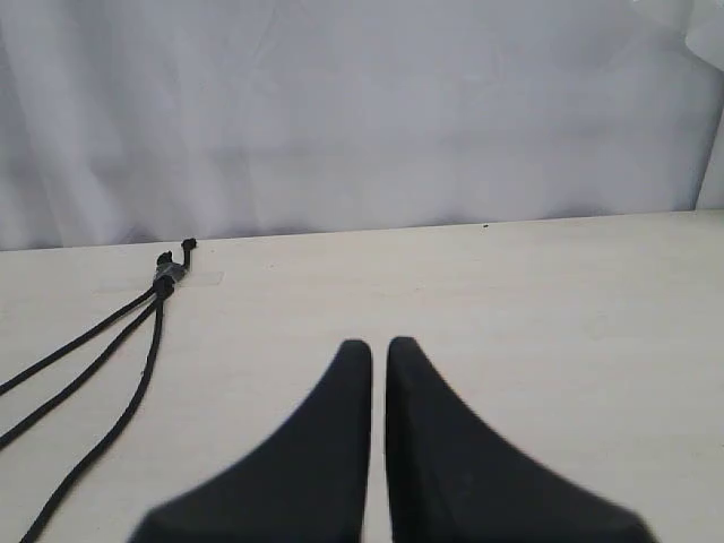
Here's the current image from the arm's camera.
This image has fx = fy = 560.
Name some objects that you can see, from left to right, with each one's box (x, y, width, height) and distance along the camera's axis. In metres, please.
1. black cable: [0, 287, 154, 110]; 0.560 m
2. black cable: [0, 303, 155, 148]; 0.497 m

